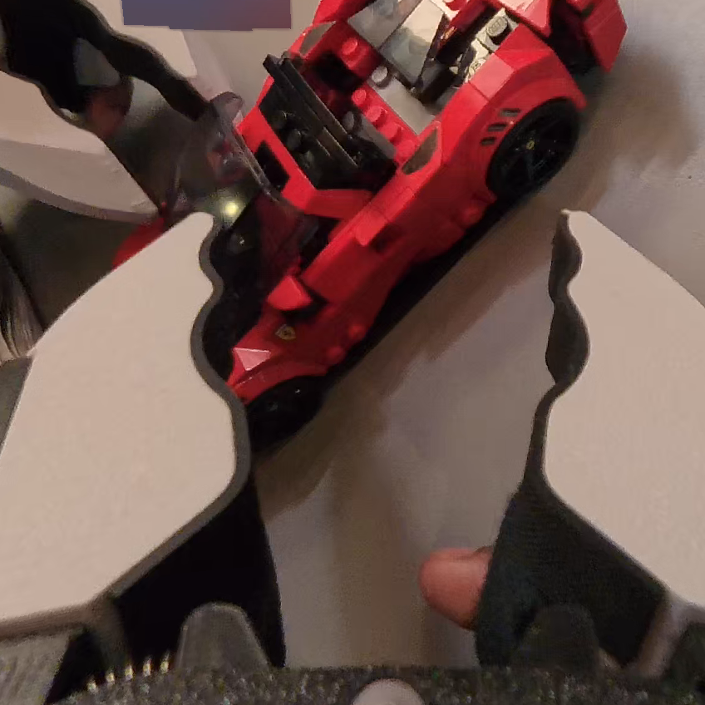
Judging by eye, the surface at (262, 506) is 7 inches from the camera.
Ranking the surface at (300, 562) and the surface at (163, 332) by depth, the farther comes out as the surface at (300, 562).
Of the pair the surface at (699, 118) and the surface at (653, 472), the one farther out is the surface at (699, 118).
